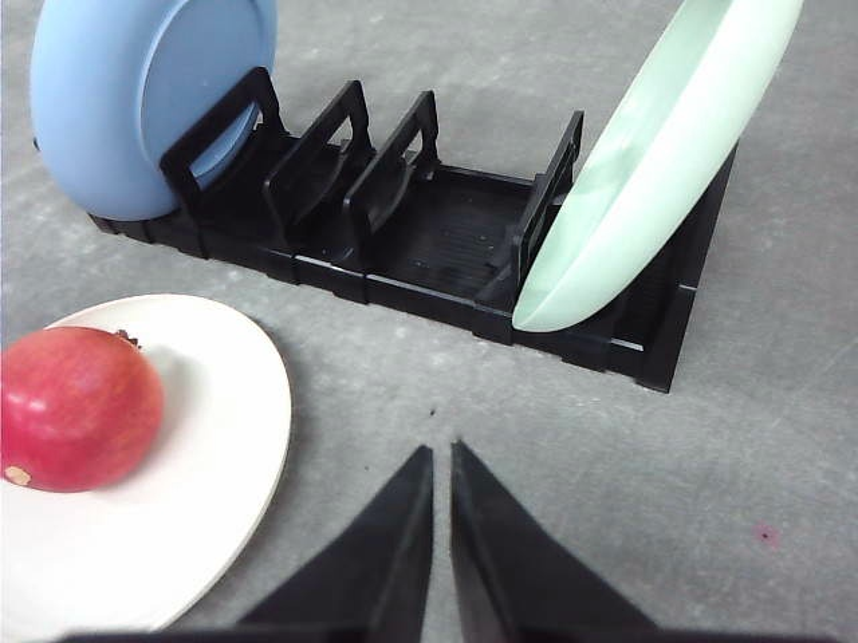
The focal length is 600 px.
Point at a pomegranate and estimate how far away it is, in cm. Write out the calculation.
Location: (82, 391)
Edge pixels: (80, 490), (83, 329)
Apparent size = √((83 − 80)² + (490 − 329)²) = 161 px
Physical size ≈ 7.4 cm
Depth = focal length × physical size / apparent size = 600 × 7.4 / 161 = 27.6 cm
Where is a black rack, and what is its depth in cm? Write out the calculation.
Location: (394, 228)
Edge pixels: (380, 305), (435, 109)
Apparent size = √((435 − 380)² + (305 − 109)²) = 204 px
Physical size ≈ 12.6 cm
Depth = focal length × physical size / apparent size = 600 × 12.6 / 204 = 37.1 cm
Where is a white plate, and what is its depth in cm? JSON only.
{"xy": [121, 556], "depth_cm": 28.9}
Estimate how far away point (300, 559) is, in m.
0.278
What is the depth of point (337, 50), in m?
0.550
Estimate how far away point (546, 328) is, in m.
0.253
